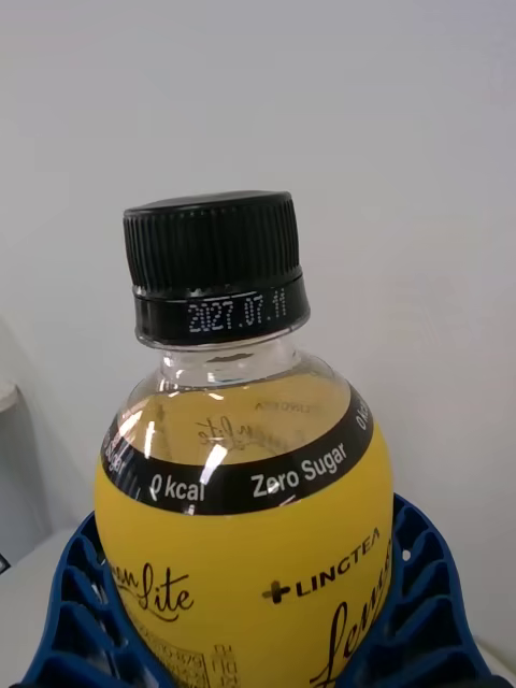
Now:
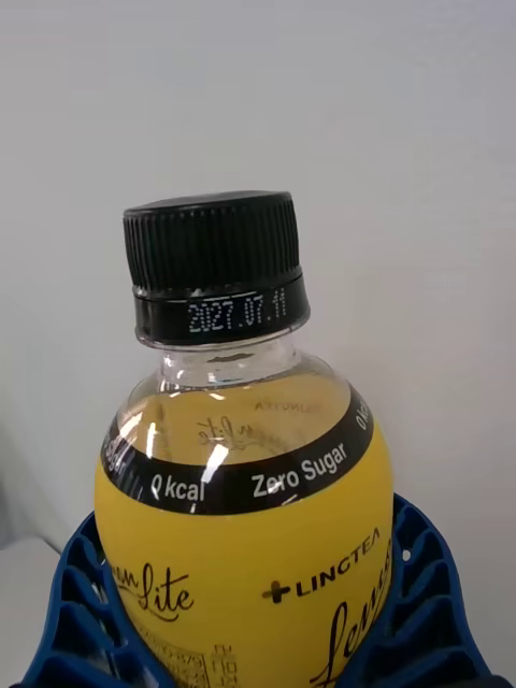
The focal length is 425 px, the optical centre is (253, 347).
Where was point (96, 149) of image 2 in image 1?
[154, 171]
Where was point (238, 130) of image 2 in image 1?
[297, 157]
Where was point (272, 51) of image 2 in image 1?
[333, 88]
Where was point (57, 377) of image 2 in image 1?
[105, 379]
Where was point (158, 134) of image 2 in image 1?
[218, 159]
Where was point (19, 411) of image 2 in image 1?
[64, 410]
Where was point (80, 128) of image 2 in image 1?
[139, 151]
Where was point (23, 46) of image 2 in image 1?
[85, 77]
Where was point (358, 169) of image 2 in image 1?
[412, 194]
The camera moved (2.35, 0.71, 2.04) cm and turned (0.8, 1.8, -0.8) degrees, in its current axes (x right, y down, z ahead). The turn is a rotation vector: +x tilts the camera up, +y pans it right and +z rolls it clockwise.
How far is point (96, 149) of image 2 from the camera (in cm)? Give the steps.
Match in image 1: (154, 171)
Lens distortion: small
Corrected for the turn = (154, 171) rotated by (-0.8, -1.8, 0.8) degrees = (143, 175)
Shift in x = 143 - 96 = 47 px
Pixels from centre = 143 - 253 = -110 px
Depth = (focal length × move right - pixels from centre × move ahead) / shift = (425 × 2.35 - (-110) × 2.04) / 47 = (998.75 - (-224.4)) / 47 = 1223.15 / 47 = 26.0 cm
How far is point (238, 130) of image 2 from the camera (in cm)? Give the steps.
Match in image 1: (297, 157)
Lens distortion: small
Corrected for the turn = (297, 157) rotated by (-0.8, -1.8, 0.8) degrees = (286, 165)
Shift in x = 286 - 238 = 48 px
Pixels from centre = 286 - 253 = 33 px
Depth = (focal length × move right - pixels from centre × move ahead) / shift = (425 × 2.35 - 33 × 2.04) / 48 = (998.75 - 67.32) / 48 = 931.43 / 48 = 19.4 cm
